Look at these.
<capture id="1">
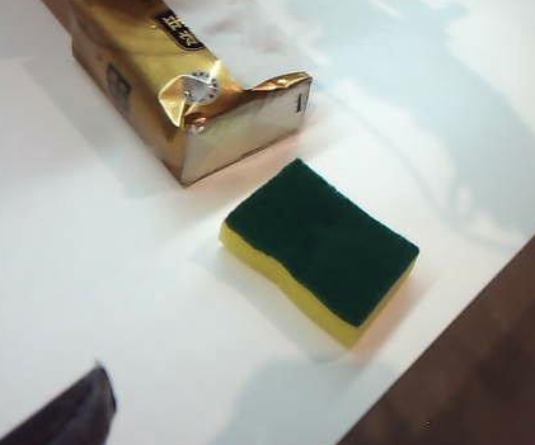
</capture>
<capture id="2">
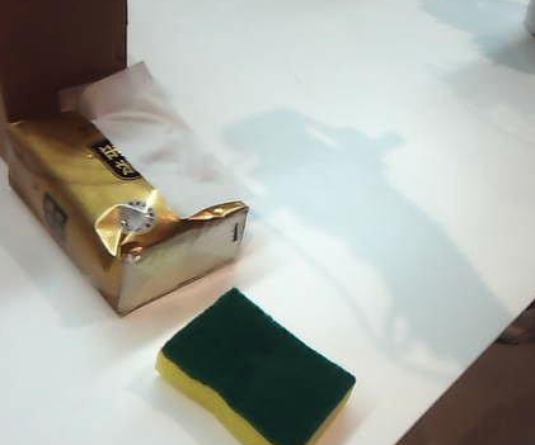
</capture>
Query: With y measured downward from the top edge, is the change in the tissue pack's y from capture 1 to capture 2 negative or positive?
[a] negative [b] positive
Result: [b] positive
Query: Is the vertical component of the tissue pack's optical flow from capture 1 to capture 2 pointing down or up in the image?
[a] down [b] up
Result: [a] down
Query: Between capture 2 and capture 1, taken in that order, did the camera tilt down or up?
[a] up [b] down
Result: [b] down
